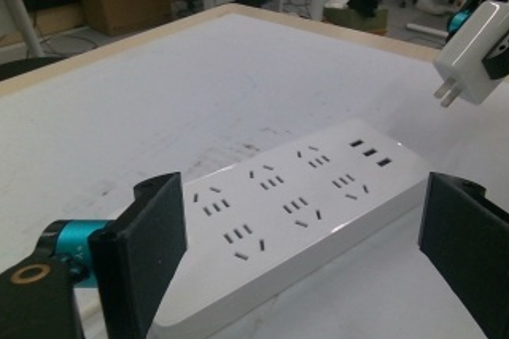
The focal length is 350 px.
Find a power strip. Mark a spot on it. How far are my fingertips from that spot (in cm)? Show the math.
Where the fingertips would meet: at (301, 213), depth ≈ 11.4 cm
Power strip: at (282, 210), depth ≈ 21.3 cm
Ahead = object depth - fingertip depth = 21.3 - 11.4 = 9.9 cm
Right of the fingertips ≈ -0.3 cm
Down from the fingertips ≈ 0.5 cm
Straight-line distance = √(ahead² + right² + down²) = √(9.9² + (-0.3)² + 0.5²) = 9.9 cm
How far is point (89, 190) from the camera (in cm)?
26.1
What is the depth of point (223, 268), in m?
0.18
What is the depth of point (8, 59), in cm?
187.4
